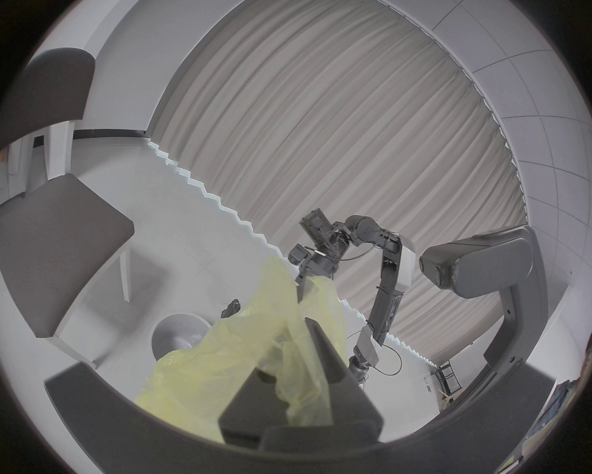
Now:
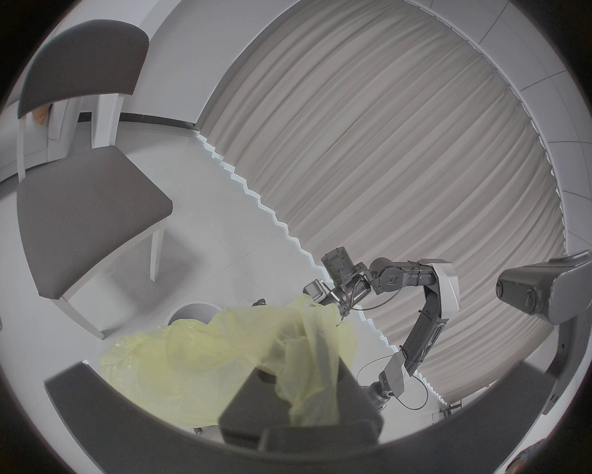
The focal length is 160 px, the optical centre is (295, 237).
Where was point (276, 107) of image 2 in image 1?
[226, 106]
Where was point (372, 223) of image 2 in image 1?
[331, 210]
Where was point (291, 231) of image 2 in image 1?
[255, 228]
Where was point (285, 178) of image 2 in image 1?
[242, 177]
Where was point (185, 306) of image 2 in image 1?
[163, 320]
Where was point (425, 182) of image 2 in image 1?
[377, 165]
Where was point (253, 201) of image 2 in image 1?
[213, 204]
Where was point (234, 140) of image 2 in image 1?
[187, 144]
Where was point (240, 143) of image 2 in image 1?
[193, 146]
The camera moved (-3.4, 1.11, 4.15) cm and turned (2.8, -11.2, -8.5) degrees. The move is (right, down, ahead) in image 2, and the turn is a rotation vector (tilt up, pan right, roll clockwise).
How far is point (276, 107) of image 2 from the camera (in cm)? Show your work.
In image 1: (226, 106)
Lens distortion: too large to triangulate
Depth ≈ 122.1 cm
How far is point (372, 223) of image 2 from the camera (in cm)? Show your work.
In image 1: (331, 210)
Lens distortion: small
Corrected for the turn = (331, 210) rotated by (-2.8, 11.2, 8.5) degrees = (369, 225)
Parallax in x = 369 - 372 = -3 px, too small to triangulate
Depth ≈ 123.1 cm
